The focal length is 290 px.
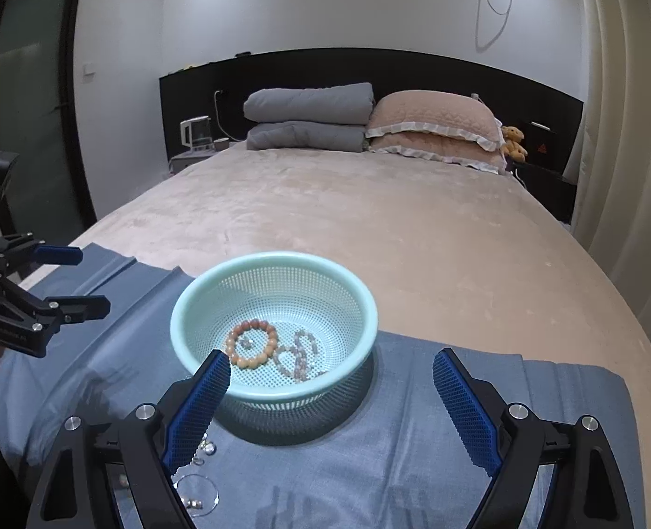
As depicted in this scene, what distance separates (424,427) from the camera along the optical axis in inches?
9.42

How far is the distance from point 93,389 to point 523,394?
20.33 inches

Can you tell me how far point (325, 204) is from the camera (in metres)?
0.690

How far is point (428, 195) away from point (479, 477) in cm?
73.0

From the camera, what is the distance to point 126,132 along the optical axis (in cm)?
154.2

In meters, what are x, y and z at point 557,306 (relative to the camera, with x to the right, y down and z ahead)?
(0.405, 0.068, 0.376)

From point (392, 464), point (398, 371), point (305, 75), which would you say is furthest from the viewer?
point (305, 75)

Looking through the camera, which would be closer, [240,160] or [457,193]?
[457,193]

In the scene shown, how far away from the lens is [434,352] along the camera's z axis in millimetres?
317

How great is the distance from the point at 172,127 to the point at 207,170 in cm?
133.1

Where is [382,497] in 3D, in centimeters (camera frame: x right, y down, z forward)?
(4.9, 19.9, 18.3)

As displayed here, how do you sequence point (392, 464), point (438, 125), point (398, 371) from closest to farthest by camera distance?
point (392, 464)
point (398, 371)
point (438, 125)

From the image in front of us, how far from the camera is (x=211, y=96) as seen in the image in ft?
5.446

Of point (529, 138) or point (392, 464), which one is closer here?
point (392, 464)

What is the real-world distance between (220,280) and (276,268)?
73mm

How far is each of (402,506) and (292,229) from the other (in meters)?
0.506

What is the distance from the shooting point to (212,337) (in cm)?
31.7

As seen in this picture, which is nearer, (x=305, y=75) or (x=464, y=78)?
(x=464, y=78)

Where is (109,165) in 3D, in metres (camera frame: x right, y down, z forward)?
(-1.481, -0.694, 1.476)

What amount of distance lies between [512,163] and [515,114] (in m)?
0.453

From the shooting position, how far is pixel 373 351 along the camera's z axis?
0.324 metres

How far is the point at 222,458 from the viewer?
21.1cm

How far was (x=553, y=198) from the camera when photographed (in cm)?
119.4
